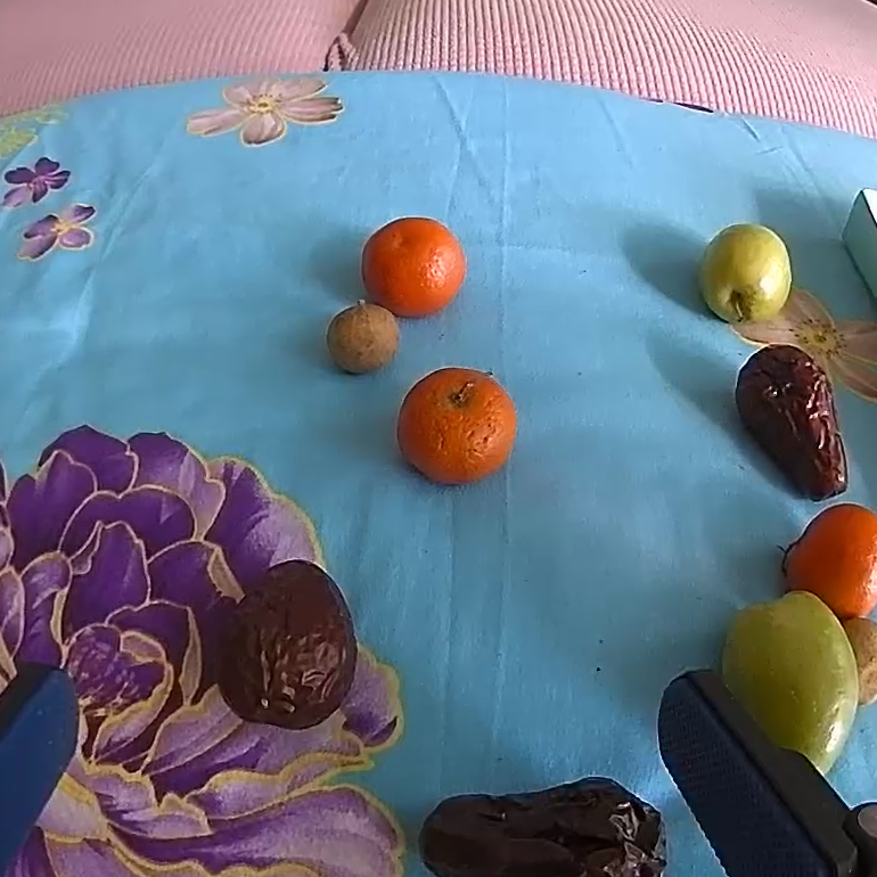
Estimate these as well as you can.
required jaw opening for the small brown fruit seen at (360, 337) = 2.5cm
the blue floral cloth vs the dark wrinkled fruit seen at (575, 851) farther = The blue floral cloth
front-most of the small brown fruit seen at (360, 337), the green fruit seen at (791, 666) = The green fruit
